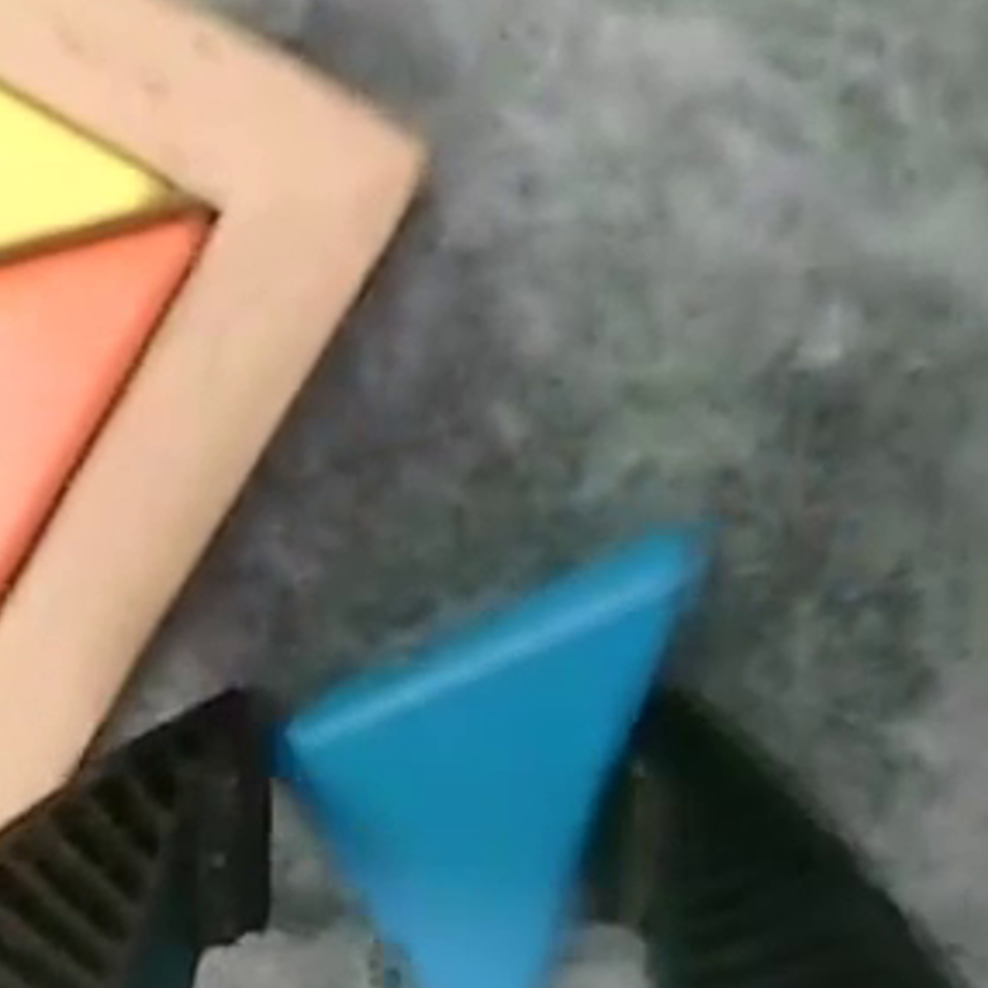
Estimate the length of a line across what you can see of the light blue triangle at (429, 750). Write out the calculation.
Physical size ≈ 2.2 cm
Endpoints: (308, 704), (595, 814)
Size in pixels = √((595 − 308)² + (814 − 704)²) = 307 px
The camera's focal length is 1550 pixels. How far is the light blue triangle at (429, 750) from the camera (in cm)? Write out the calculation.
Depth = focal length × physical size ÷ size in pixels = 1550 × 2.2 ÷ 307 = 11.1 cm
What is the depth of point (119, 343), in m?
0.102
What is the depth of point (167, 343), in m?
0.102
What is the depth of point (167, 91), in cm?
9.6
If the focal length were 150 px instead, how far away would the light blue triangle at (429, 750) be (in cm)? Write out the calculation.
Depth = focal length × physical size ÷ size in pixels = 150 × 2.2 ÷ 307 = 1.1 cm
